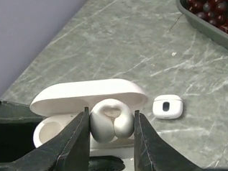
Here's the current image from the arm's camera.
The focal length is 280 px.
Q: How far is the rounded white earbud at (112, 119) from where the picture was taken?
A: 15.1 cm
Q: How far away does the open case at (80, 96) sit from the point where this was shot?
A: 15.2 cm
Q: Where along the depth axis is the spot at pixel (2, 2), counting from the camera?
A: 65.8 cm
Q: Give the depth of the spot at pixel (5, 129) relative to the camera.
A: 18.1 cm
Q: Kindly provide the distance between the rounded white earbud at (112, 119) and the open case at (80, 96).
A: 2.1 cm
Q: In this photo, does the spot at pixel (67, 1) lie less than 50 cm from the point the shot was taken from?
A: no
